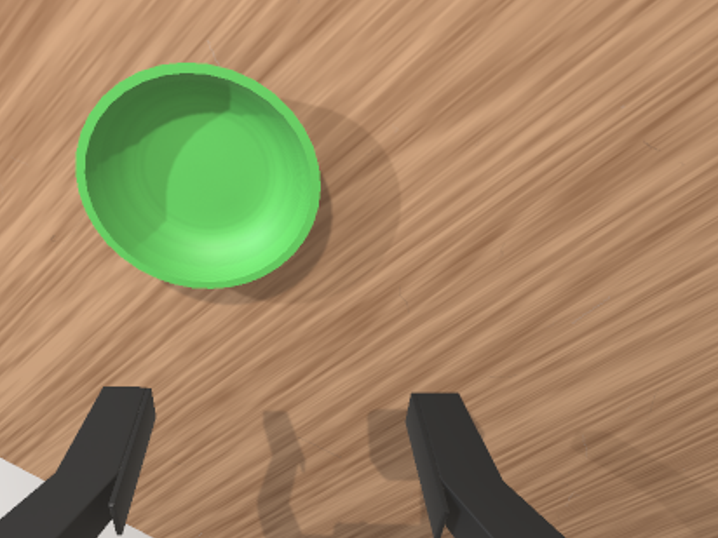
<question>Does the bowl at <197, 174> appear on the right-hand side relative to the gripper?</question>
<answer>No.</answer>
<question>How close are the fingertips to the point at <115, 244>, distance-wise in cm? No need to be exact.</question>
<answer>About 9 cm.</answer>
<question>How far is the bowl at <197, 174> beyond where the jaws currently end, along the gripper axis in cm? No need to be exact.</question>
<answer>About 9 cm.</answer>
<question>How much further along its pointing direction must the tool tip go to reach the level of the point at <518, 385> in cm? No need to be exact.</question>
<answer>About 9 cm.</answer>
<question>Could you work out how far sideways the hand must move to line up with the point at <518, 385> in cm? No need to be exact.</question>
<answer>11 cm right.</answer>
